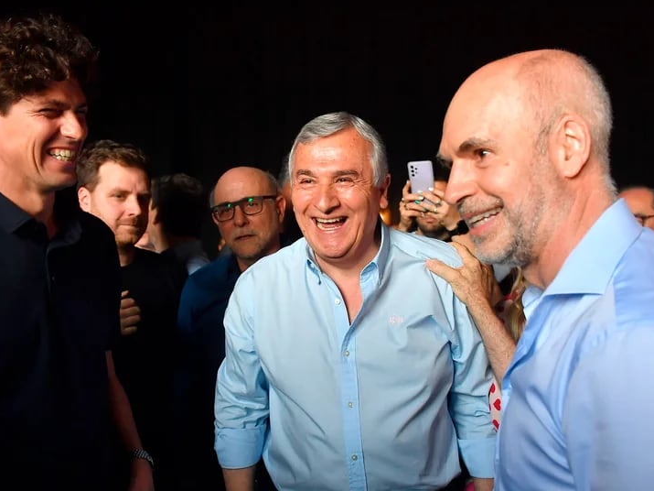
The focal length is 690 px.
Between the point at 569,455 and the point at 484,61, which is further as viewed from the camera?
the point at 484,61

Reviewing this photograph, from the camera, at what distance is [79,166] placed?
8.22 ft

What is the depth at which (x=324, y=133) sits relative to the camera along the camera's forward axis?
1.84m

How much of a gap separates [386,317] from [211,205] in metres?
1.30

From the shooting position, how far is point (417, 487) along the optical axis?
1.68 metres

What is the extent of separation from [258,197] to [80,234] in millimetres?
1316

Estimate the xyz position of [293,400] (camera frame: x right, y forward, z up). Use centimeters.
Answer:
(-9, 175, -40)

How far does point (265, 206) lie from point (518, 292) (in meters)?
1.01

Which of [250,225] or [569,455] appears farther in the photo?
[250,225]

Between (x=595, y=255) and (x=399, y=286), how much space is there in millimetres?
885

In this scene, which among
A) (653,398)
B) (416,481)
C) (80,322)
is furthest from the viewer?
(416,481)

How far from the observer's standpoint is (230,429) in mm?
1826

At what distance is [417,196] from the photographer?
9.08ft

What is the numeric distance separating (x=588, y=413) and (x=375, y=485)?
98cm

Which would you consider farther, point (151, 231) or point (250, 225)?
point (151, 231)

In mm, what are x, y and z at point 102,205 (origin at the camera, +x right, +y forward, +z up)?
(-794, 2426, 141)

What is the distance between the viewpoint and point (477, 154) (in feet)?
3.60

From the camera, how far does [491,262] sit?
3.77 feet

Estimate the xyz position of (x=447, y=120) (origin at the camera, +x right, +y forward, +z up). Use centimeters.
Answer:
(20, 116, 21)

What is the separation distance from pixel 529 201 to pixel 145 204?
5.74ft

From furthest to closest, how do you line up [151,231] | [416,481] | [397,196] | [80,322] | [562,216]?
1. [397,196]
2. [151,231]
3. [416,481]
4. [80,322]
5. [562,216]

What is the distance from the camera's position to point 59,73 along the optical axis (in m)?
1.36

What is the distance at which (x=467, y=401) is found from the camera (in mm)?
1772
